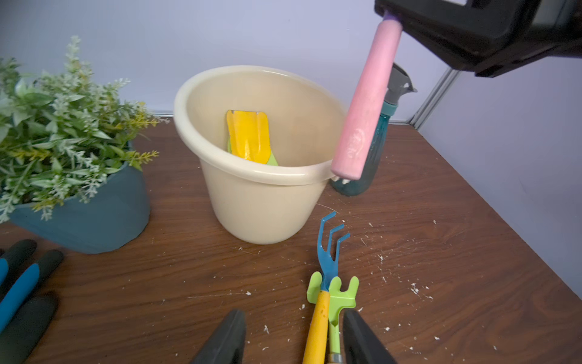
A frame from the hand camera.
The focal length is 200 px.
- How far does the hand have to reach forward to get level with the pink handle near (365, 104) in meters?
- Approx. 0.099 meters.
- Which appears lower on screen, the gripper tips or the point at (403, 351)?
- The point at (403, 351).
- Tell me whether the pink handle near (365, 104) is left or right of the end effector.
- Right.
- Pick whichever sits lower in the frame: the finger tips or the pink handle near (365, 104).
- The finger tips.
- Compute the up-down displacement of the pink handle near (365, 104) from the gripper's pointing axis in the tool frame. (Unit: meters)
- 0.076 meters up.
